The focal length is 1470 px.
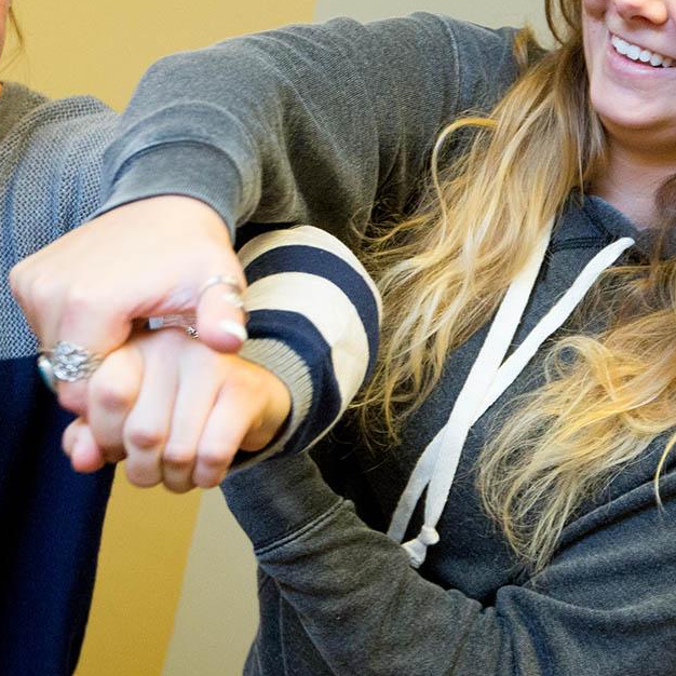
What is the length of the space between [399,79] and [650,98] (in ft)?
0.68

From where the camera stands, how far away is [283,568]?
1080mm

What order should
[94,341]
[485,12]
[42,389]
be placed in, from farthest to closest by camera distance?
[485,12] → [42,389] → [94,341]

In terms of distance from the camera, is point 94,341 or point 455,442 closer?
point 94,341

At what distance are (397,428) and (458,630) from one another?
0.18 meters

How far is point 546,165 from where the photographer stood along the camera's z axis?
1.26m

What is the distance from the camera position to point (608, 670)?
114cm

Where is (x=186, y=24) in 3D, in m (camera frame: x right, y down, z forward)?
(-0.23, -0.48, 2.22)

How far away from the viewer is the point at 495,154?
1263 millimetres

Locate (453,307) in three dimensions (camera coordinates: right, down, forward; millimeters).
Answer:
(96, -26, 1226)

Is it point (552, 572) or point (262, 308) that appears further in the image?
point (552, 572)

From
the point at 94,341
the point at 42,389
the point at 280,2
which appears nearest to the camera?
the point at 94,341

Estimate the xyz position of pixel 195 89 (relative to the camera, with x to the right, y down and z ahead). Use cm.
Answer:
(-9, -16, 96)

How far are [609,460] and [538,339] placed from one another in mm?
118

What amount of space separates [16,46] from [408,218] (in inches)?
34.6

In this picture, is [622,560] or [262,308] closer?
[262,308]

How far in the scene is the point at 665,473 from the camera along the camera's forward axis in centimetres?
119

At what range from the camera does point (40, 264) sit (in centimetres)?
83

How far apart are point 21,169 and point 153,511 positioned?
4.46 ft

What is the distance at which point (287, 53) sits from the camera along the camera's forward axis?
42.4 inches

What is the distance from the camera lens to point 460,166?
50.3 inches

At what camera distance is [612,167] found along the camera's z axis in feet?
4.27

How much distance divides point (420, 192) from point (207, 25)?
3.42 ft
